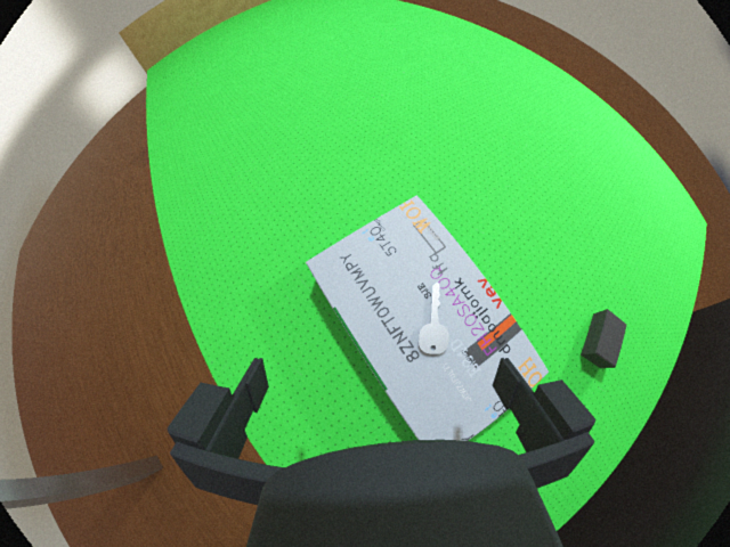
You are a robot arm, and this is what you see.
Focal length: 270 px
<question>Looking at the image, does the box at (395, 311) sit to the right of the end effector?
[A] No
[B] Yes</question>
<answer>[B]</answer>
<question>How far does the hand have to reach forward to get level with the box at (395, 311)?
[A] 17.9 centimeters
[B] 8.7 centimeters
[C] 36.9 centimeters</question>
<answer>[B]</answer>
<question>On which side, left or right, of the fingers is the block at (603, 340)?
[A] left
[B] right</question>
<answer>[B]</answer>
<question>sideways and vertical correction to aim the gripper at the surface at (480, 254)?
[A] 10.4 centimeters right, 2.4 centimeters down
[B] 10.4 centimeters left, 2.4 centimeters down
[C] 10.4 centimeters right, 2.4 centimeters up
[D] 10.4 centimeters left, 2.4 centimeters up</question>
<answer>[C]</answer>
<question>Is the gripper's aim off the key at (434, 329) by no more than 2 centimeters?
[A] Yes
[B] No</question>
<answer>[B]</answer>
